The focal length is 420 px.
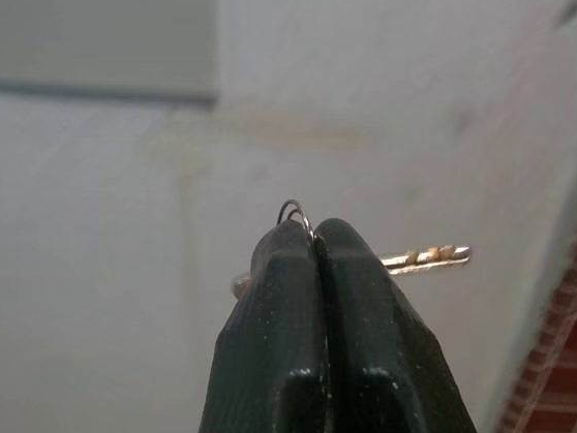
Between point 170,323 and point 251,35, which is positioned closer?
point 251,35

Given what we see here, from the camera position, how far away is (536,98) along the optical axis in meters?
0.297

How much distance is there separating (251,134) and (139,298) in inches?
7.77

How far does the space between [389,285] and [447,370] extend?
0.59 inches

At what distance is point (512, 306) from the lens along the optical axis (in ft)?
1.219

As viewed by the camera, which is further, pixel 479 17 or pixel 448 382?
pixel 479 17

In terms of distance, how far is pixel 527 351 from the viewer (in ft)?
1.278

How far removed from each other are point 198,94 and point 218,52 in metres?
0.034

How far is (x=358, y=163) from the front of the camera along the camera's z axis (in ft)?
1.060

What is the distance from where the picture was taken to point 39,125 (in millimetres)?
321

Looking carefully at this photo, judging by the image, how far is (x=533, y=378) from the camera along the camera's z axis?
38.6cm

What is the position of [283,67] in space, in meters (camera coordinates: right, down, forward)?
(-0.003, -0.104, 0.292)

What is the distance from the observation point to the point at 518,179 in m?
0.325

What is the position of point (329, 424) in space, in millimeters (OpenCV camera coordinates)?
(6, 32, 65)

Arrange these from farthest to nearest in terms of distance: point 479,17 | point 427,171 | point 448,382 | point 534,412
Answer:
point 534,412
point 427,171
point 479,17
point 448,382

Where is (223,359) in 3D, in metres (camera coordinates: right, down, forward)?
(-0.009, 0.021, 0.061)

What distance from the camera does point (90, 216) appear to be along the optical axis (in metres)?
0.357

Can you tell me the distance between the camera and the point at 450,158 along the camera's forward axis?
1.049ft

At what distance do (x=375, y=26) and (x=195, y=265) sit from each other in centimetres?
23.9

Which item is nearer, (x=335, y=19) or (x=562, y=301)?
(x=335, y=19)

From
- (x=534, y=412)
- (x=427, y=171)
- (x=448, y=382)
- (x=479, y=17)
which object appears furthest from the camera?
(x=534, y=412)

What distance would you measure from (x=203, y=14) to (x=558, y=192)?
11.51 inches

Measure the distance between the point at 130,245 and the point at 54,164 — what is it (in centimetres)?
9.1
